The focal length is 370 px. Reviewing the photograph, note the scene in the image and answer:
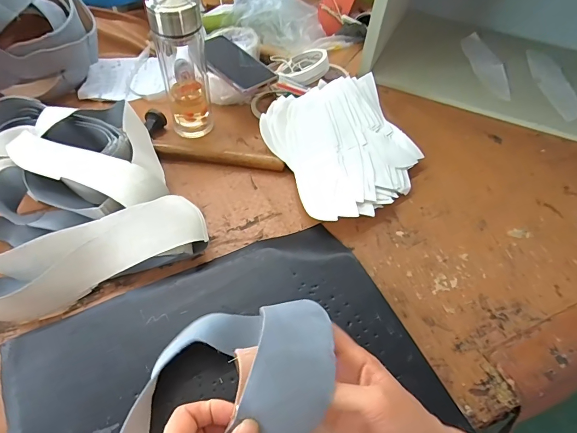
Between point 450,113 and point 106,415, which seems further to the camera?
point 450,113

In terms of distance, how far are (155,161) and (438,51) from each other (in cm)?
68.7

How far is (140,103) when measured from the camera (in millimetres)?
666

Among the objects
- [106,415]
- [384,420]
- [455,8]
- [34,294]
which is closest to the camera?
[384,420]

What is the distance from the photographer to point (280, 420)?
0.843ft

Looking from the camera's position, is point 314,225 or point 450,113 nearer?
point 314,225

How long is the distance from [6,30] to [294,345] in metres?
0.698

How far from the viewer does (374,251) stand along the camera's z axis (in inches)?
20.00

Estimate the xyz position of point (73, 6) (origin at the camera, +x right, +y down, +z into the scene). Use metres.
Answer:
(-0.379, -0.365, 0.661)

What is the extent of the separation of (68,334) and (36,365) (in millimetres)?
42

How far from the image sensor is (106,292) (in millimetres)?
444

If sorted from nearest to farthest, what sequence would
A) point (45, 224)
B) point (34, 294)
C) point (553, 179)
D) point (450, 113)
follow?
1. point (34, 294)
2. point (45, 224)
3. point (553, 179)
4. point (450, 113)

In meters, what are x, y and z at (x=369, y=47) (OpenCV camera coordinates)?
(0.142, -0.297, 0.702)

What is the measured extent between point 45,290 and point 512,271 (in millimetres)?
584

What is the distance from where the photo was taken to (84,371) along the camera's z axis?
0.366m

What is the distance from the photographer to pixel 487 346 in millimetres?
433

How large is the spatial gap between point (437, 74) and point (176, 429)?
89.6cm

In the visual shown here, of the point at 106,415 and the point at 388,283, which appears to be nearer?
the point at 106,415

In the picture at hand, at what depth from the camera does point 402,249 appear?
0.514m

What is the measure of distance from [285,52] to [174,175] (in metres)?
0.354

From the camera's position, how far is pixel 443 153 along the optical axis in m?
0.620

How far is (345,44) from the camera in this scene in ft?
2.635

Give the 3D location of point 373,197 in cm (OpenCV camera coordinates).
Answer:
(11.8, -2.5, 53.5)
